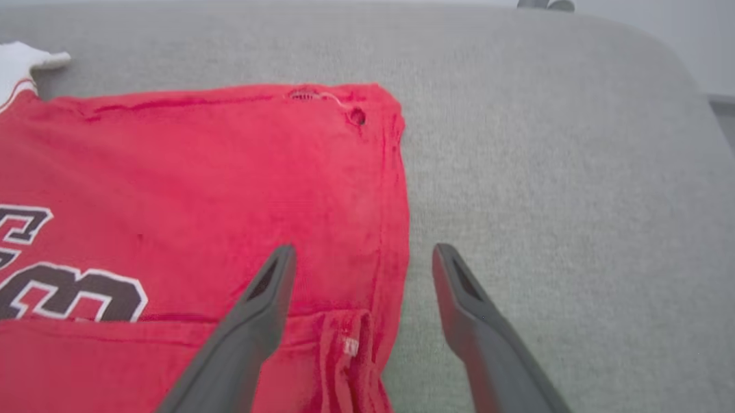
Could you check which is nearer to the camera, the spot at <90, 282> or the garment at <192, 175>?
the spot at <90, 282>
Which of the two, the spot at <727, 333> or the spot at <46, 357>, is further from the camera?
the spot at <727, 333>
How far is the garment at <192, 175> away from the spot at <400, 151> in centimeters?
approximately 13.8 cm
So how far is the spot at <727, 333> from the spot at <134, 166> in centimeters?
approximately 36.9 cm
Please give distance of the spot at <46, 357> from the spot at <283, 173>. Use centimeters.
approximately 15.0 cm
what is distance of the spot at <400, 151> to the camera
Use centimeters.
approximately 23.0 cm
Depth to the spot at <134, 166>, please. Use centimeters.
approximately 21.3 cm
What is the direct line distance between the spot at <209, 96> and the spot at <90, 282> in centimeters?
approximately 14.0 cm
